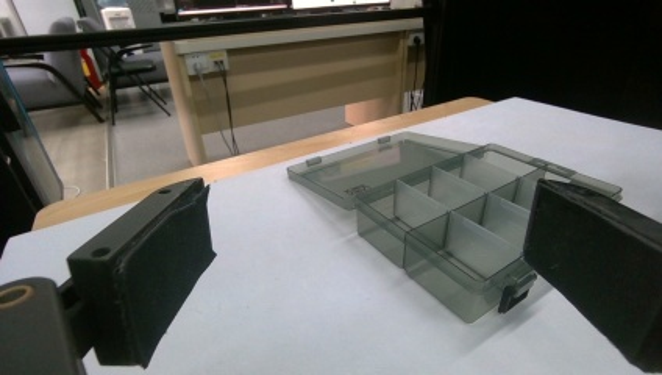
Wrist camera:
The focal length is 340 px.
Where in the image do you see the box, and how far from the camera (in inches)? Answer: (459,211), 11.0 inches
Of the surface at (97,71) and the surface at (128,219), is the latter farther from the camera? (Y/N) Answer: N
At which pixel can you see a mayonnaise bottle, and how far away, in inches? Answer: No mayonnaise bottle in view, so I can't say.
